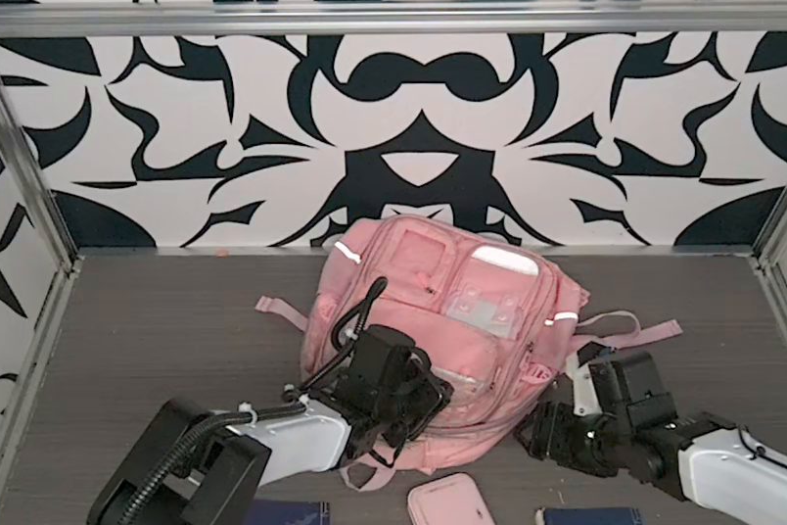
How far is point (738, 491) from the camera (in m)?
0.600
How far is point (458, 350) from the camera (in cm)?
108.3
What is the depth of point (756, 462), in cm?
59.4
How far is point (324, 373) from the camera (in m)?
0.809
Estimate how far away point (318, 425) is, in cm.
69.7
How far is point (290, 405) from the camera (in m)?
0.694
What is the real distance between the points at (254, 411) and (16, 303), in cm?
72.4
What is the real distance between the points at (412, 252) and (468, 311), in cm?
15.0
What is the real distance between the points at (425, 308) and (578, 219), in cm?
33.4
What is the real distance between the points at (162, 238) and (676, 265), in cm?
87.7
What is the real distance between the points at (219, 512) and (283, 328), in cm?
61.7
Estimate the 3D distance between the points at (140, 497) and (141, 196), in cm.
83.1
